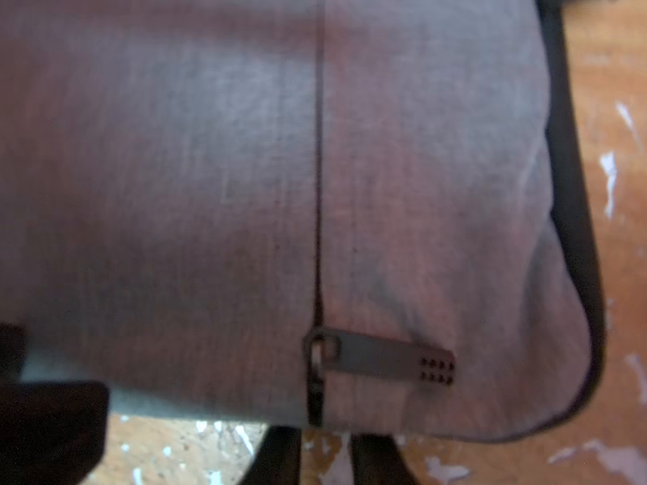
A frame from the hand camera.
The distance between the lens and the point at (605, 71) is 4.1 in.
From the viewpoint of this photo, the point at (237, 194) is 3.4 in away.
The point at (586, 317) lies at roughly 3.6 in from the camera.
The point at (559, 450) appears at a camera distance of 3.6 in.
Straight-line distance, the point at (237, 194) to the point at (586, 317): 4.9 in.
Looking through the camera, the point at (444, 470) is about 3.7 in away.
